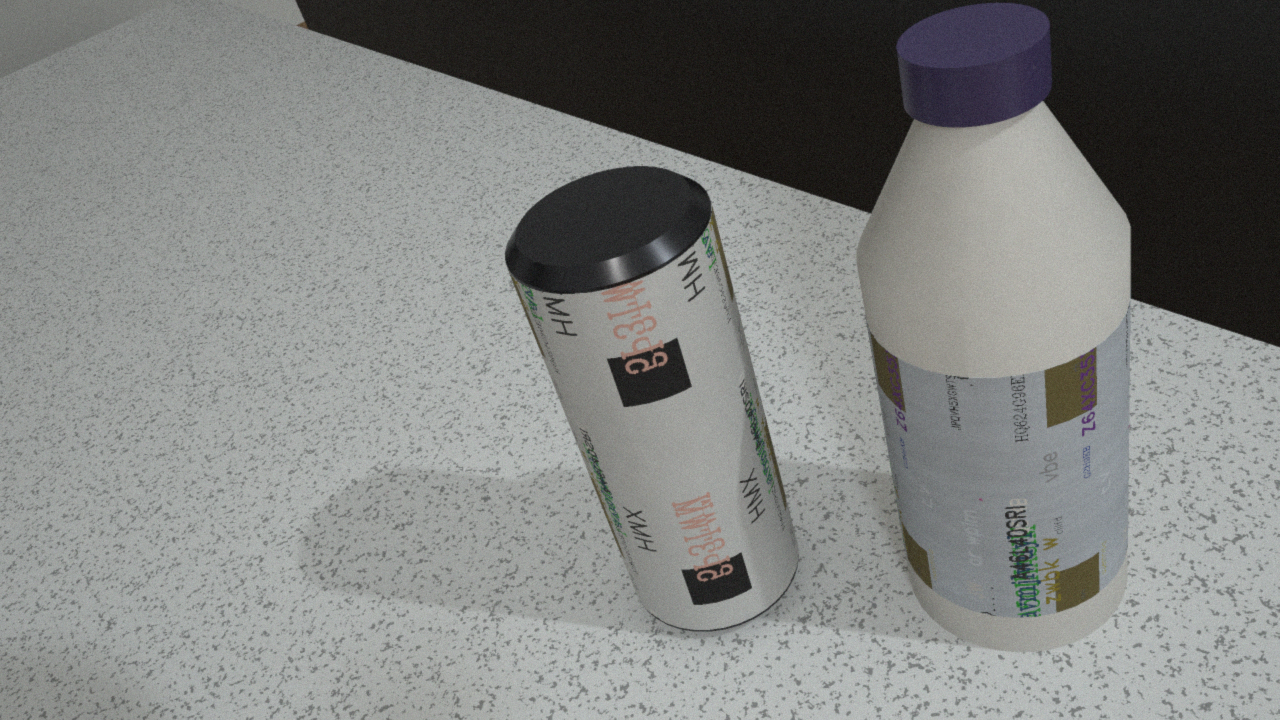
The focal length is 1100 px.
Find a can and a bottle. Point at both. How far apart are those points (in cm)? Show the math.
Can: at (659, 390), depth ≈ 27.0 cm
Bottle: at (1000, 341), depth ≈ 23.4 cm
Difference in the image plane ≈ 7.3 cm
Depth difference = 27.0 − 23.4 = 3.6 cm
Distance = √(difference in the image plane² + depth difference²) = √(7.3² + 3.6²) = 8.1 cm
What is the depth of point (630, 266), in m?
0.251
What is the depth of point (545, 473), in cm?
40.7
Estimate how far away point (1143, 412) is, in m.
0.354
